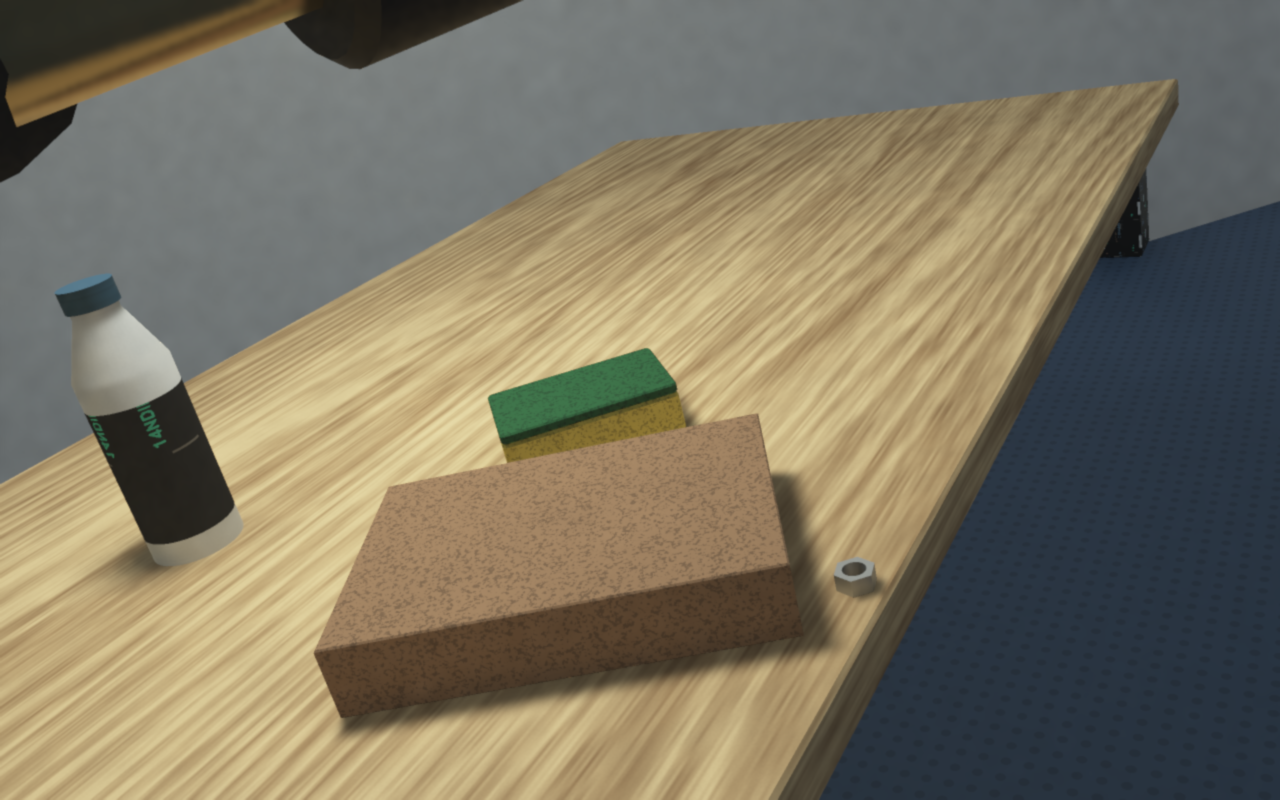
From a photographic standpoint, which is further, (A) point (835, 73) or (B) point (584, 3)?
(A) point (835, 73)

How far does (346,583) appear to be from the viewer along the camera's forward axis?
503mm

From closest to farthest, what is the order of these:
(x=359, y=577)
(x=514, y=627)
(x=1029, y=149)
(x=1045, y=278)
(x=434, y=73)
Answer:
1. (x=514, y=627)
2. (x=359, y=577)
3. (x=1045, y=278)
4. (x=1029, y=149)
5. (x=434, y=73)

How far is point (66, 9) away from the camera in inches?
6.05

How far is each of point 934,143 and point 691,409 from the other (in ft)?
1.929

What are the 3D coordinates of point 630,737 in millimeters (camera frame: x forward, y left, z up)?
(421, 4, -128)

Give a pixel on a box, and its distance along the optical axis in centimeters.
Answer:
(563,569), 47.2 centimeters

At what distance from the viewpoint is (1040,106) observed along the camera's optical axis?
1167 mm

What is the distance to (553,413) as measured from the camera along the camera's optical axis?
0.631m

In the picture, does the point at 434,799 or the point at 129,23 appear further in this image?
the point at 434,799

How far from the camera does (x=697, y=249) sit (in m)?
0.977

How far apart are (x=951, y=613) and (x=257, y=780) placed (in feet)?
5.379

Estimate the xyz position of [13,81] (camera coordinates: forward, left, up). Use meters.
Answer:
(0.156, 0.089, 0.045)

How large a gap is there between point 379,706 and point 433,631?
47 mm

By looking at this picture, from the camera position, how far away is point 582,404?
63.3cm

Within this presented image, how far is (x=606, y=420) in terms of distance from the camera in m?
0.629

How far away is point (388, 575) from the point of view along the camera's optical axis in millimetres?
501

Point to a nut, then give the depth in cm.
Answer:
(855, 577), 46.7 cm

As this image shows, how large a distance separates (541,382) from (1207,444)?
76.79 inches
